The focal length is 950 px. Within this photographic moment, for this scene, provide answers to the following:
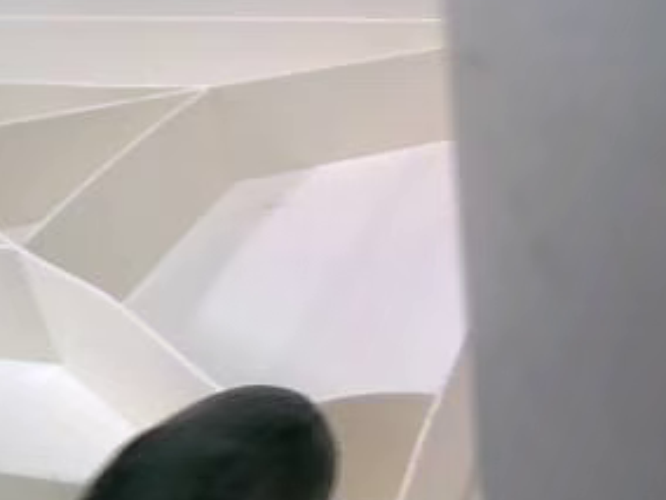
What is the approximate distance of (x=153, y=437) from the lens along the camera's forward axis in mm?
81

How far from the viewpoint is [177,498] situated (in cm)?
7.3

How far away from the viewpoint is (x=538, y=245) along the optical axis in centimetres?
5.0

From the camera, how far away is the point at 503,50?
0.157ft

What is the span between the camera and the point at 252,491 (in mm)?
78

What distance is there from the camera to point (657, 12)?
4.1 cm

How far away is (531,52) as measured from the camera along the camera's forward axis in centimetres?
4.6

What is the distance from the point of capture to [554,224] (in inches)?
1.92

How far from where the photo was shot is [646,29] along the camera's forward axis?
4.1 centimetres
